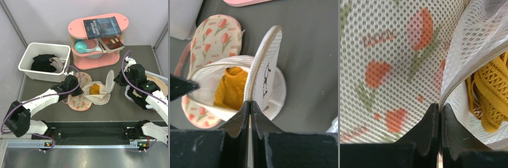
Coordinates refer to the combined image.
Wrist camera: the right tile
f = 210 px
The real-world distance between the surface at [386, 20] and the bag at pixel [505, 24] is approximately 85 mm.
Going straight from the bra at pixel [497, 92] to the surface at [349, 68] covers 122 mm.
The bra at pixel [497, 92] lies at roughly 179 mm from the camera.
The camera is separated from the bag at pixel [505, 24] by 146 mm.
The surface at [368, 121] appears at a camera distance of 157 mm.
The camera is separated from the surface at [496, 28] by 148 mm.
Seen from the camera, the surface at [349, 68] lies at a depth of 139 mm.
